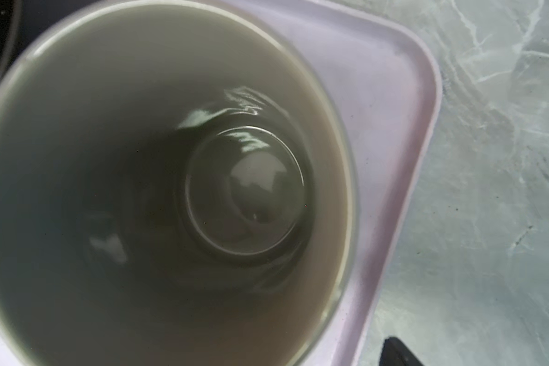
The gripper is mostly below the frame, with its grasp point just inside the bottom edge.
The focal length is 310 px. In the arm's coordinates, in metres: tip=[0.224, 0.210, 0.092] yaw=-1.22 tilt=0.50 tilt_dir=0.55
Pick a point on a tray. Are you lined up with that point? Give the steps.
Tray: at (373, 64)
Where the gripper would land: (284, 275)
Offset right in the image ≈ 0.049 m
Offset up in the image ≈ 0.108 m
Image right, in the arm's axes = (cos(yaw), sin(yaw)) = (cos(-1.22), sin(-1.22)) = (0.344, -0.939)
Image up, in the arm's axes = (-sin(yaw), cos(yaw)) = (0.939, 0.344)
Move = offset right × image right + offset up × image up = 0.049 × (0.344, -0.939) + 0.108 × (0.939, 0.344) = (0.118, -0.009) m
New position = tip + move = (0.224, 0.210) + (0.118, -0.009) = (0.342, 0.201) m
Distance to move = √(0.118² + (-0.009)²) = 0.118 m
Lined up (within 0.02 m)? 0.118 ≥ 0.02, so no
